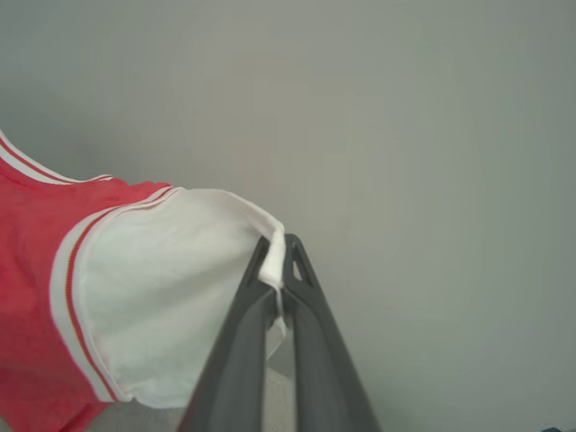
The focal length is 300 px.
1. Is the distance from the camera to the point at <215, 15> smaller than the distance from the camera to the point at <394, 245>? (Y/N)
Y
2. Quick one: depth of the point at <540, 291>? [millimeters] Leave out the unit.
281
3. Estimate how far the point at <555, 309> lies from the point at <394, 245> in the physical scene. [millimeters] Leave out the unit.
155
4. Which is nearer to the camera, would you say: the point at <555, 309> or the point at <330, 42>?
point at <330, 42>
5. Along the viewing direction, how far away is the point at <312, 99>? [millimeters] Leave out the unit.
268
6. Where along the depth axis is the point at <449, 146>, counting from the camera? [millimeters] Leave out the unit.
251
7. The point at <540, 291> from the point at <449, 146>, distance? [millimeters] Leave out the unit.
165
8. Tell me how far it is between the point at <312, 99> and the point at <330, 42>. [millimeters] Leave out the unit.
47
